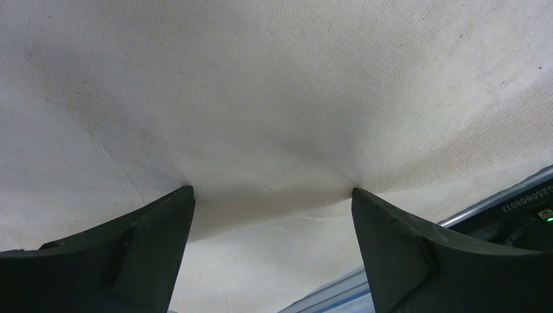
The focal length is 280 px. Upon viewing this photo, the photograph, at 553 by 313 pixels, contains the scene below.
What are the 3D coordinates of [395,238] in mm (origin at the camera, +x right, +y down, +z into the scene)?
(40, 27, 94)

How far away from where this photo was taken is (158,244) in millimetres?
103

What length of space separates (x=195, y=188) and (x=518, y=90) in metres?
0.15

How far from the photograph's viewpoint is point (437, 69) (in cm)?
10.5

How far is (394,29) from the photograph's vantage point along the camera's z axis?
9.3 cm

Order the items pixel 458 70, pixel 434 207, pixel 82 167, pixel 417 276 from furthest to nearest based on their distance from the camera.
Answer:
1. pixel 434 207
2. pixel 82 167
3. pixel 458 70
4. pixel 417 276

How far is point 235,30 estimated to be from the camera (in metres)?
0.09

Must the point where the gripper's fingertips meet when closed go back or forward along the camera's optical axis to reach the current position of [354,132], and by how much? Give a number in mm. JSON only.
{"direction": "back", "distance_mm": 23}

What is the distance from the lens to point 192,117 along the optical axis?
113mm

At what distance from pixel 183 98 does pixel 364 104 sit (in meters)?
0.07

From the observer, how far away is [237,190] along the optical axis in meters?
0.15

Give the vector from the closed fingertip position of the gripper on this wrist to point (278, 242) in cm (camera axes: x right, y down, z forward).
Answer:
(0.4, 4.0, 4.6)

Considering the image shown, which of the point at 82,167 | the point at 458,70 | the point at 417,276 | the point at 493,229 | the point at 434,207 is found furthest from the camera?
the point at 493,229

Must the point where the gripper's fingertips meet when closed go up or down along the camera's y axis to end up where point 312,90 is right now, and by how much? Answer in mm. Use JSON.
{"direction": "up", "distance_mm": 44}

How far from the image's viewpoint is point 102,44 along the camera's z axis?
89 millimetres

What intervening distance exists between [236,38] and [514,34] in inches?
3.79

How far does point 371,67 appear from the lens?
0.10 meters

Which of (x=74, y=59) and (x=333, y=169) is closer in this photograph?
(x=74, y=59)

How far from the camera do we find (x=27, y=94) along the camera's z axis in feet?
0.33

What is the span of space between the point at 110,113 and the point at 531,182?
0.757ft

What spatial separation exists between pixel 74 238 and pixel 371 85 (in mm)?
111

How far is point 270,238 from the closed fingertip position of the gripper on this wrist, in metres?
0.06

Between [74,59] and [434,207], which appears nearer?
[74,59]

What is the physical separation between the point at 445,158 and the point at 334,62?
0.286 feet

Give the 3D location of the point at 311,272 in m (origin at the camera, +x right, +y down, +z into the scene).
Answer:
(0.030, 0.098, 0.239)

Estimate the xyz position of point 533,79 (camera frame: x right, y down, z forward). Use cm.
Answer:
(10.4, -3.2, 11.2)

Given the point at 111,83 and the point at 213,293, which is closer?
the point at 111,83
